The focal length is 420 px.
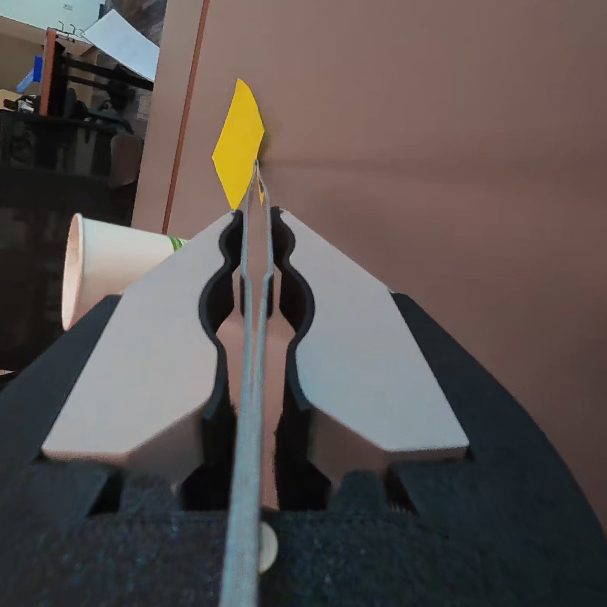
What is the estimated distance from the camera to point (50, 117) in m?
1.72

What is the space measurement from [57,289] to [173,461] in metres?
0.96

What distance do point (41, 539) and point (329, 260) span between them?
0.08 metres

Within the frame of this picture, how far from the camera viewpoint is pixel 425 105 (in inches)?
7.22

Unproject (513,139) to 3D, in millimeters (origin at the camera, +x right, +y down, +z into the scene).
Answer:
(74, -61, 154)

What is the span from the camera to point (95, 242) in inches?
11.01

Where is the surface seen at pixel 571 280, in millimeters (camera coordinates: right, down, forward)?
(82, -9, 142)

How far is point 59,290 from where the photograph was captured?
2.888ft

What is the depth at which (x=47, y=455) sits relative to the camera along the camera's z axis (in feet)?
0.21

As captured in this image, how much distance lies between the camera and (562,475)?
0.226 feet

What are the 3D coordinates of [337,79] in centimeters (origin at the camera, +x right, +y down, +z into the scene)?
(1.8, -13.0, 23.1)

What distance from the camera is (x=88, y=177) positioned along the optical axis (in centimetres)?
83.4

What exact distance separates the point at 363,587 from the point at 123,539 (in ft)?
0.09

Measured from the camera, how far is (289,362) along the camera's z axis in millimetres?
81

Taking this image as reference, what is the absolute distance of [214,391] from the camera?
0.244 ft
